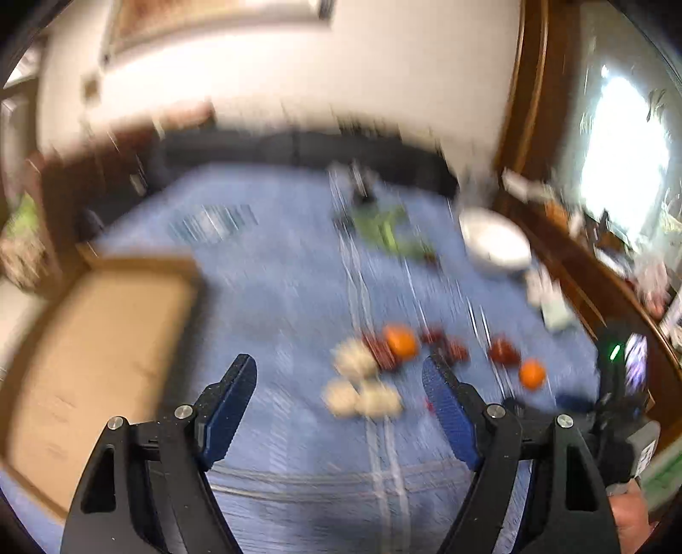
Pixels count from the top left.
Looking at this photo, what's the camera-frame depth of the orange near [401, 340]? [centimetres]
24.1 cm from the camera.

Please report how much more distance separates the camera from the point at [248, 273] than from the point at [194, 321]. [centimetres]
Around 7.5 cm deeper.

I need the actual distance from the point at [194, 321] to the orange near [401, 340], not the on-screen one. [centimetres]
Around 20.8 cm, point to point.

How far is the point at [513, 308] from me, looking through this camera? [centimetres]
Depth: 34.3 cm.

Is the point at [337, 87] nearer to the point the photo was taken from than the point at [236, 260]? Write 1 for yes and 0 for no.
0

